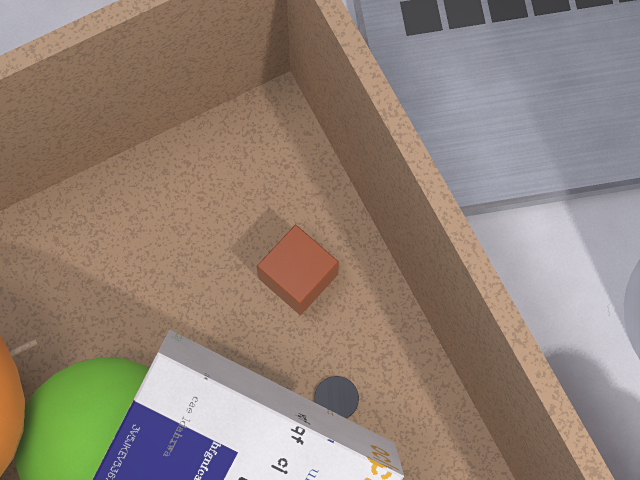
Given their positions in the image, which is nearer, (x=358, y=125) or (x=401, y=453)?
(x=358, y=125)

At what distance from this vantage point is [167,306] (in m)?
0.559

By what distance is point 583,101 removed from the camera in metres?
0.574

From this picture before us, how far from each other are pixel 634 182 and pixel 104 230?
0.226 meters

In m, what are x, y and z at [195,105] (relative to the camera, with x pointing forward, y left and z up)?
(0.569, 0.053, 0.057)

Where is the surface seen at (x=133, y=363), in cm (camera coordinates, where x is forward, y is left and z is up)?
(50.5, 7.1, -4.7)

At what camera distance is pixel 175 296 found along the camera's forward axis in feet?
1.838

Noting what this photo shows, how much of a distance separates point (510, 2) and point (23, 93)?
223 millimetres

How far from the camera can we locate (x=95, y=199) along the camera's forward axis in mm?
571

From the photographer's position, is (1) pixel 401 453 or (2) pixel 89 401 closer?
(2) pixel 89 401

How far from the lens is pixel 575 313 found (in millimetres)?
562

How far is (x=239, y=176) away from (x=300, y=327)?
7.1 cm

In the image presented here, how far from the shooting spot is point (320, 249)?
0.541 meters

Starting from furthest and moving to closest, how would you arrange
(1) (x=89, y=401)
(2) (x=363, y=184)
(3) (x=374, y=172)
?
1. (2) (x=363, y=184)
2. (3) (x=374, y=172)
3. (1) (x=89, y=401)

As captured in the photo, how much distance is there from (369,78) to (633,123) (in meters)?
0.161

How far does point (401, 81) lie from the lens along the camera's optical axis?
0.576 metres

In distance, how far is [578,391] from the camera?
554 mm

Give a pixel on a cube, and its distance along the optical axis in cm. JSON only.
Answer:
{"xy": [298, 269], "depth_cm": 53.9}
